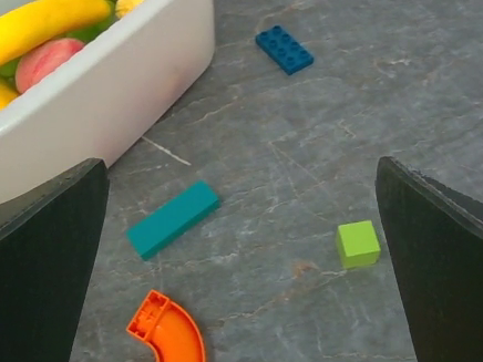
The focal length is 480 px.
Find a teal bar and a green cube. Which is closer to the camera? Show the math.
Teal bar: at (172, 218), depth ≈ 37.8 cm
Green cube: at (358, 241), depth ≈ 34.3 cm
Comparison: 34.3 < 37.8
Closer: green cube
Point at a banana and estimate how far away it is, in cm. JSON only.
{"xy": [39, 23], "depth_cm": 41.6}
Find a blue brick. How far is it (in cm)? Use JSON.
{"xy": [285, 49], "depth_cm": 49.9}
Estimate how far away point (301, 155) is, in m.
0.424
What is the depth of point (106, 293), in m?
0.356
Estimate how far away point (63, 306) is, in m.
0.113
